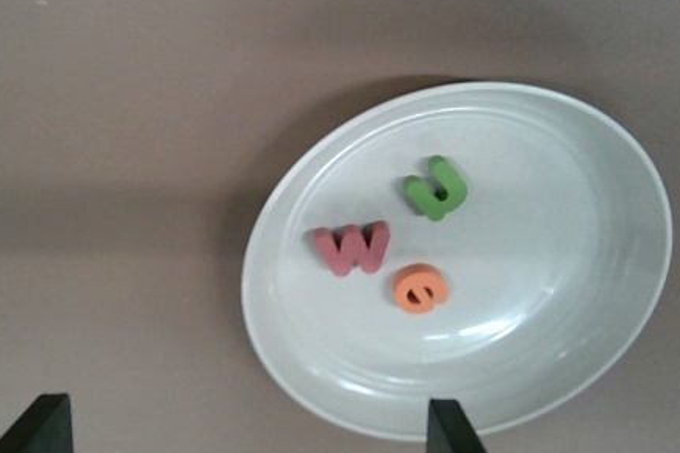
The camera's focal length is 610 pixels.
how far left-right is the beige plate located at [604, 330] relative to the hand
(in centimeters) Number only. Count right as positive.
16.9
How far is the beige plate from me, looking through this camera (centimeters)? Number only.
30.4
